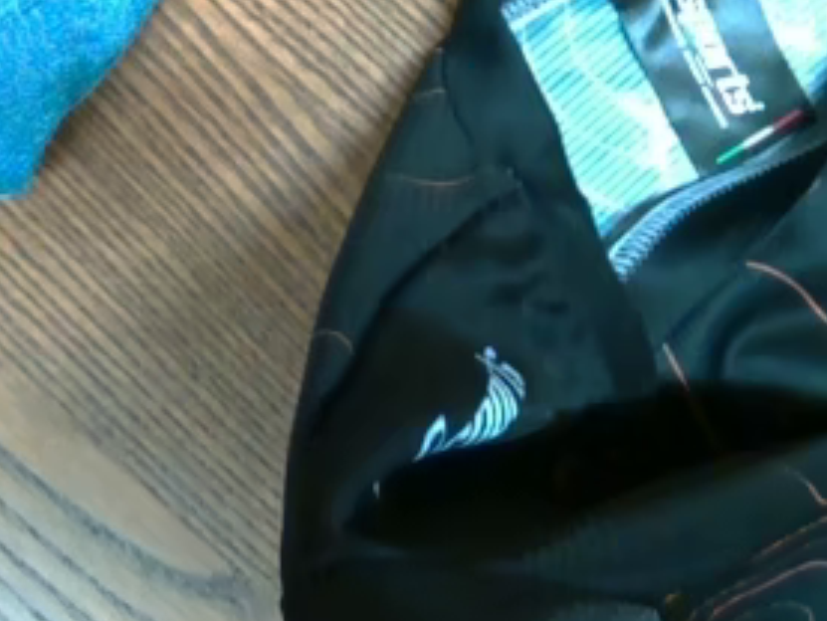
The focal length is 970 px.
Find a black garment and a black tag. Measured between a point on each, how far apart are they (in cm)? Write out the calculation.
Black garment: pixel (798, 607), depth ≈ 22.3 cm
Black tag: pixel (685, 1), depth ≈ 21.0 cm
Difference in the image plane ≈ 13.8 cm
Depth difference = 22.3 − 21.0 = 1.3 cm
Total distance = √(difference in the image plane² + depth difference²) = √(13.8² + 1.3²) = 13.9 cm
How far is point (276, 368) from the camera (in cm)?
22.4
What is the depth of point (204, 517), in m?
0.227
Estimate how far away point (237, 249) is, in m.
0.220
